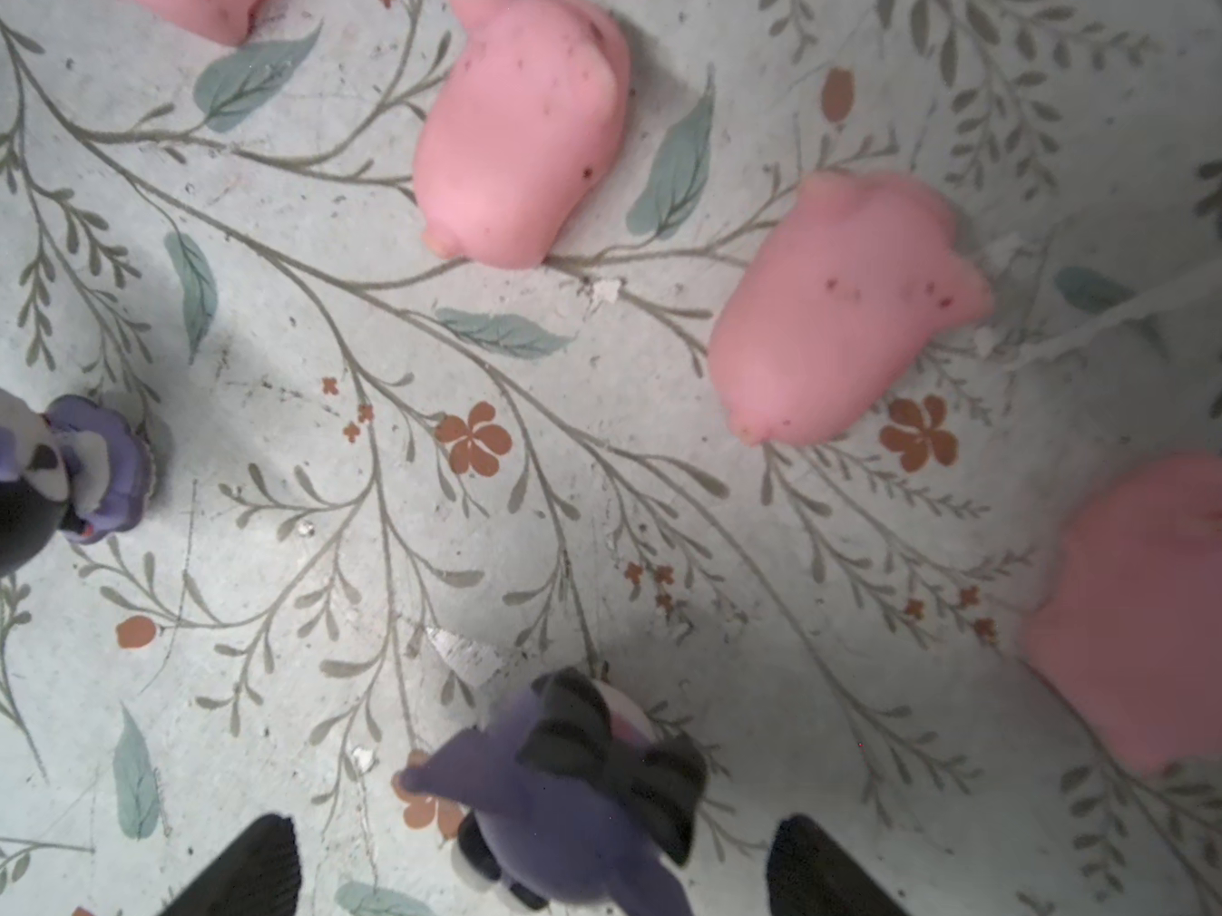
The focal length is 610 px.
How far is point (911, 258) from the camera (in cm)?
9.3
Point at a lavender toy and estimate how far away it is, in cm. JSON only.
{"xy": [581, 795], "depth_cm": 9.3}
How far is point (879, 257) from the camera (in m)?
0.094
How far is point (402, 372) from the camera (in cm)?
13.2
